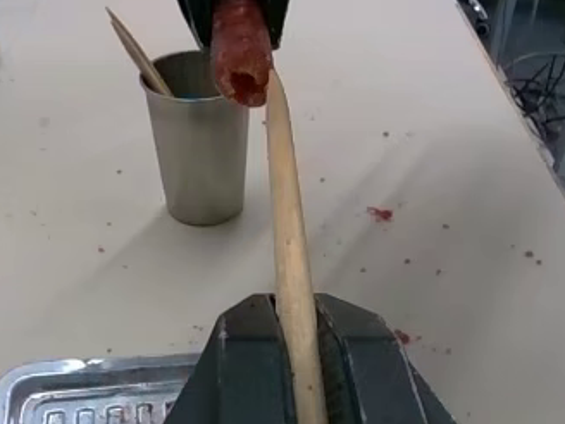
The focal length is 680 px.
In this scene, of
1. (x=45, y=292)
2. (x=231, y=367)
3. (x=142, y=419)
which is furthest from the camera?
(x=45, y=292)

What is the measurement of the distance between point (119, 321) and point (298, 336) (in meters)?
0.259

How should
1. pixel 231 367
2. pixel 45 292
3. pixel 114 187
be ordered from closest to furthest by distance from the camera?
1. pixel 231 367
2. pixel 45 292
3. pixel 114 187

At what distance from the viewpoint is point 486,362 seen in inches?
12.04

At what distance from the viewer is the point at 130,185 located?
42.5 centimetres

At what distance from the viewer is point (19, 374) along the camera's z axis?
28.0 centimetres

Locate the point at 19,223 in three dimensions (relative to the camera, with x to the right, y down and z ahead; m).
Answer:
(-0.155, 0.006, 0.392)

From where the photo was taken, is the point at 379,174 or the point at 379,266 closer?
the point at 379,266

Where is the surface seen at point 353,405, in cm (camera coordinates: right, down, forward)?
(0.7, 2.0, 6.8)

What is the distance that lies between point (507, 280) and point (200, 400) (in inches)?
12.22

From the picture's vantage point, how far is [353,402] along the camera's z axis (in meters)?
0.068

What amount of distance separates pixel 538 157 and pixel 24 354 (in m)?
0.339

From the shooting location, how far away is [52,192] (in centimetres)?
42.0

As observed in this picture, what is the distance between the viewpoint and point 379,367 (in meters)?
0.072

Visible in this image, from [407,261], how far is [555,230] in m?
0.092

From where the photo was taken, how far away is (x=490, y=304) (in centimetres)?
33.8

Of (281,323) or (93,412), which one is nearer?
(281,323)

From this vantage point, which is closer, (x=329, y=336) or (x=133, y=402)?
(x=329, y=336)

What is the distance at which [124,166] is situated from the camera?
44.5 centimetres

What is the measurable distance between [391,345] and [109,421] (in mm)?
224

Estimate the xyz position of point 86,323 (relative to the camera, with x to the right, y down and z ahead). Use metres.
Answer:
(-0.096, 0.054, 0.323)

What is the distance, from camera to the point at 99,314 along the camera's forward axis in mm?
328

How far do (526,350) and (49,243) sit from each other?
25.6cm
